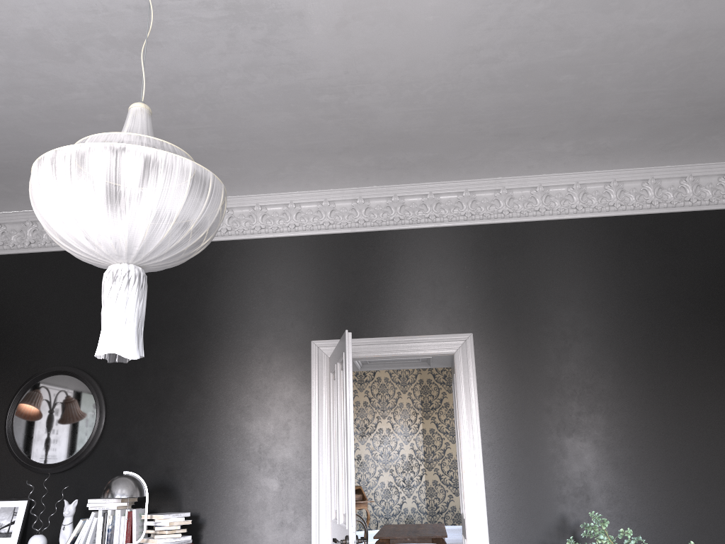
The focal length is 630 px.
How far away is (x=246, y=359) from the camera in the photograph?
18.0 feet

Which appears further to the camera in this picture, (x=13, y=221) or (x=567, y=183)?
(x=13, y=221)

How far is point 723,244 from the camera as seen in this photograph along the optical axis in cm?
535

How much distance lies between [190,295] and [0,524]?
2440 millimetres

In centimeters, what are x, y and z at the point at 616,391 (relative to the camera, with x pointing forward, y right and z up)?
(510, 206, -87)

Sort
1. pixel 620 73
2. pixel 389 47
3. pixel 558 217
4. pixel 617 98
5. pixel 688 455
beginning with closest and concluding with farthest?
pixel 389 47 < pixel 620 73 < pixel 617 98 < pixel 688 455 < pixel 558 217

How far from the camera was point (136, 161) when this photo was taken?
2.32 metres

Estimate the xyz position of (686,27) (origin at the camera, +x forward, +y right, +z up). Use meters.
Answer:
(3.76, 1.94, 1.53)

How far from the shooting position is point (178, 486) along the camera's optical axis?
5245mm

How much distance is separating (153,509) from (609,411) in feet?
12.5

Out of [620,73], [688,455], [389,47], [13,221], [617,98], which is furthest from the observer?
[13,221]

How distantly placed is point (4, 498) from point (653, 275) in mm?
5857

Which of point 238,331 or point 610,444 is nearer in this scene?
point 610,444

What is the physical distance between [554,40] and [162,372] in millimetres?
4086

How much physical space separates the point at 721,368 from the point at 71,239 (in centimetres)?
488

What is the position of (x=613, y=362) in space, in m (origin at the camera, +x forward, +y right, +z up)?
(5.17, 2.07, -0.64)

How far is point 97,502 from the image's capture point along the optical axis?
16.3 feet

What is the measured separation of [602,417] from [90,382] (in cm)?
437

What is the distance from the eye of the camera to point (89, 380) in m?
5.55

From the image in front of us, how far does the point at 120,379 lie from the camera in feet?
18.3

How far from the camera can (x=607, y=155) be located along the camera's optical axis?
526 cm

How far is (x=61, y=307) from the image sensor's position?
19.1 feet

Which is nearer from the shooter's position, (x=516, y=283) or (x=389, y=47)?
(x=389, y=47)
